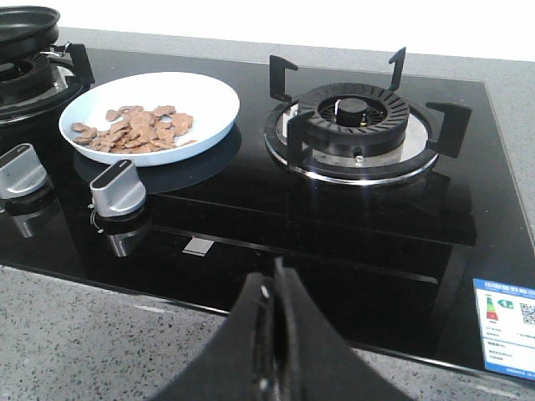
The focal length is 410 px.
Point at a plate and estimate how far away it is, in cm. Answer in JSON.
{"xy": [197, 95], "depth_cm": 49.1}
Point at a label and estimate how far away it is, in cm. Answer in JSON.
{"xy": [506, 305], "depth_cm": 26.5}
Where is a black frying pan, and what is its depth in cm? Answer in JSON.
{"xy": [32, 20], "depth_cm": 53.2}
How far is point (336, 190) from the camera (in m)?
0.360
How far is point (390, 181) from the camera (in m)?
0.364
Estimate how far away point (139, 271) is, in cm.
29.3
